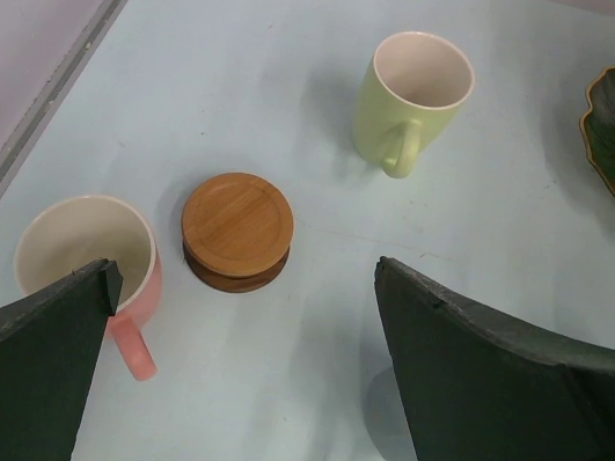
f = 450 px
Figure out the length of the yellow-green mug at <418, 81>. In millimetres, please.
116

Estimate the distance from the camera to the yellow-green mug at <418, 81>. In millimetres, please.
399

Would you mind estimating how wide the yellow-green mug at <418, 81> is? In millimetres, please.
74

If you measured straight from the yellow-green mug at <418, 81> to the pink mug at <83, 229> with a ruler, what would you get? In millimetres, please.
307

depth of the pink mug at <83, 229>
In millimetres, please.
305

